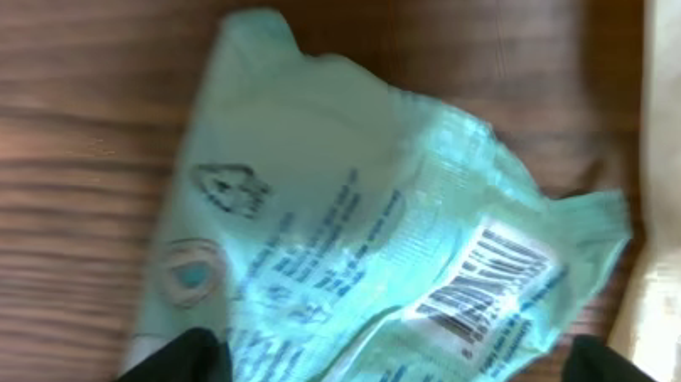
**Which side of the image, left or right, is farther from the barcode?**
left

**Counting the green packet seen at (366, 248) and the barcode, how many lie further left in the image than the barcode: none or one?**
one

